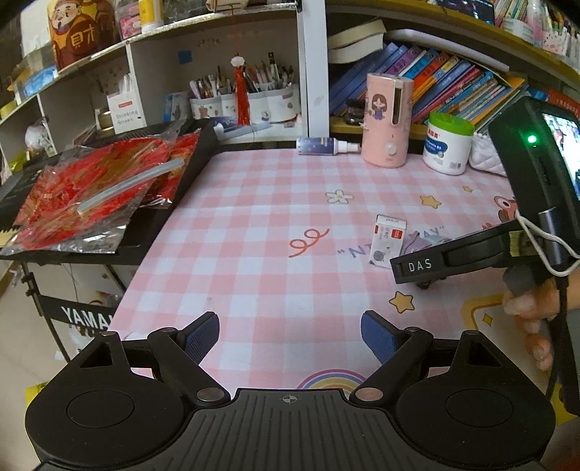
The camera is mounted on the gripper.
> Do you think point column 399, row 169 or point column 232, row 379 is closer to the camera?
point column 232, row 379
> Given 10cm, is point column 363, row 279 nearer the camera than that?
no
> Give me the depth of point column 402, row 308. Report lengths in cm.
approximately 24.2cm
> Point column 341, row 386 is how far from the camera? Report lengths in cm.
approximately 19.3cm
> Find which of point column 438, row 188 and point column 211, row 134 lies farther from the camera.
point column 211, row 134
